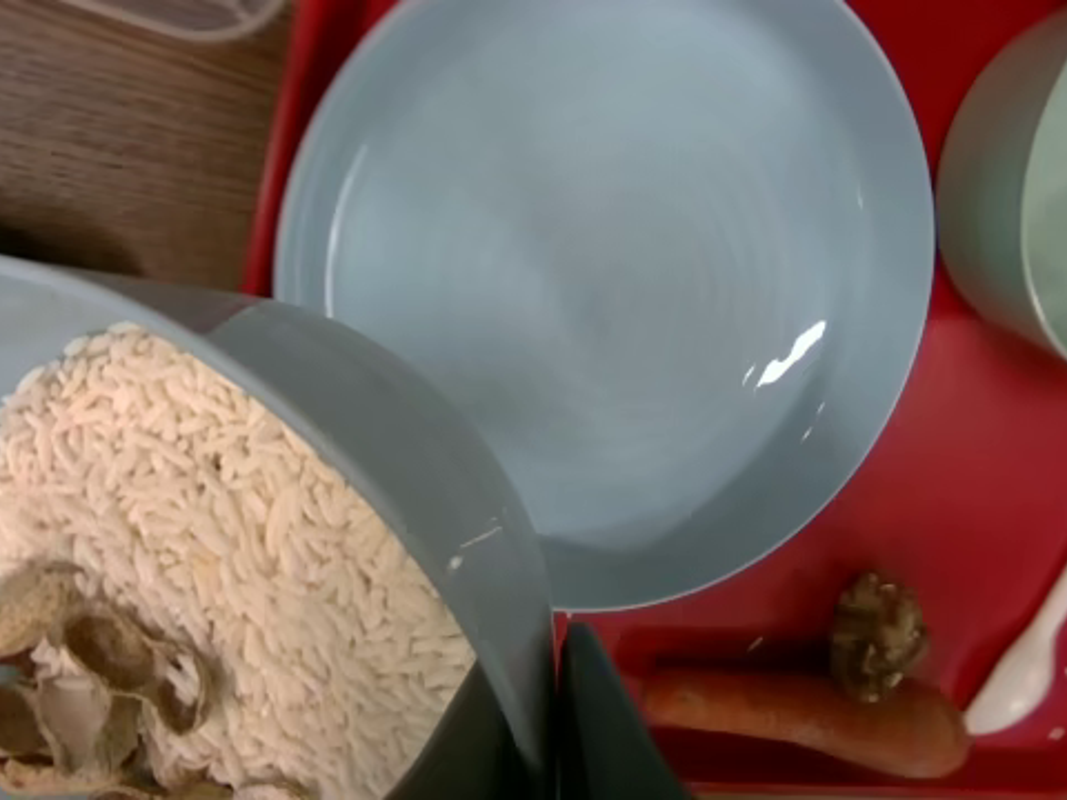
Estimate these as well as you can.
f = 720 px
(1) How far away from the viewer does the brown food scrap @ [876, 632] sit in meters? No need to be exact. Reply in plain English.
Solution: Its depth is about 0.26 m.
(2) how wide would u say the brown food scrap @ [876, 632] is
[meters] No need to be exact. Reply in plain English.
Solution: 0.03 m wide.
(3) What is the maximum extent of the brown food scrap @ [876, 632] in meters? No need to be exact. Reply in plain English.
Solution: 0.04 m.
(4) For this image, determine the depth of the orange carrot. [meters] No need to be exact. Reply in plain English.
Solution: It's about 0.26 m away.
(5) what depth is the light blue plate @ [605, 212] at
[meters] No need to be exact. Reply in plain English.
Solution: About 0.21 m.
